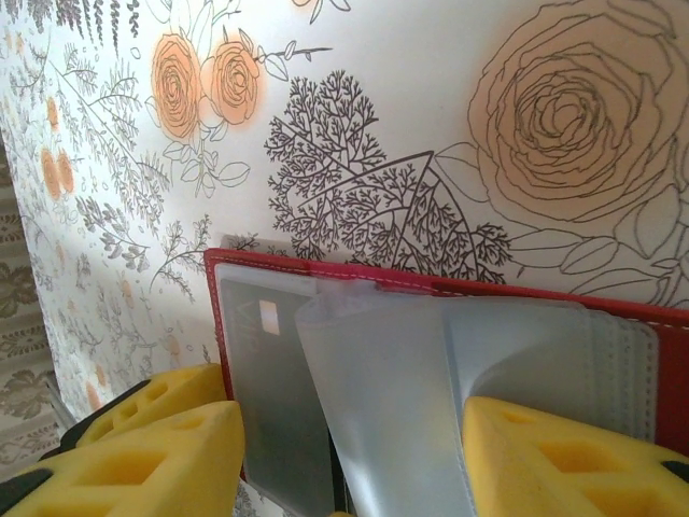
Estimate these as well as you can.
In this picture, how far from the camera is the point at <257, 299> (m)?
About 0.137 m from the camera.
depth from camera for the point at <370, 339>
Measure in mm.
The point at <370, 339> sits about 99 mm away.
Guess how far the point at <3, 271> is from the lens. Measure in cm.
That's 48.3 cm.
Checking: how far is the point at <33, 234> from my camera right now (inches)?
I'd estimate 15.6 in.
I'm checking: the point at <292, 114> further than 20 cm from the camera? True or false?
false
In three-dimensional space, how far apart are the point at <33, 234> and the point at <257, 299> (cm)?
Best guess: 37.7 cm.
